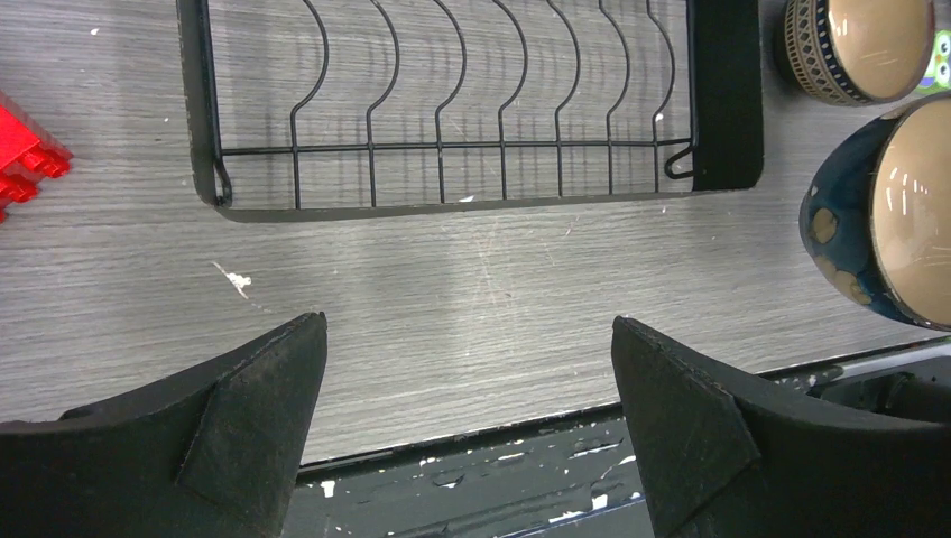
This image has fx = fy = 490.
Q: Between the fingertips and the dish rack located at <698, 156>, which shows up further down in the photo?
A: the fingertips
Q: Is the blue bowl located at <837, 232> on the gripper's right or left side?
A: right
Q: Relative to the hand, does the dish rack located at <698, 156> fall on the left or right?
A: right
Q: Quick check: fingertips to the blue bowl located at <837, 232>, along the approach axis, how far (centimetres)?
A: 9.5 cm
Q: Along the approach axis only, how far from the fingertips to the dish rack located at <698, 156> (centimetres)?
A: 17.8 cm
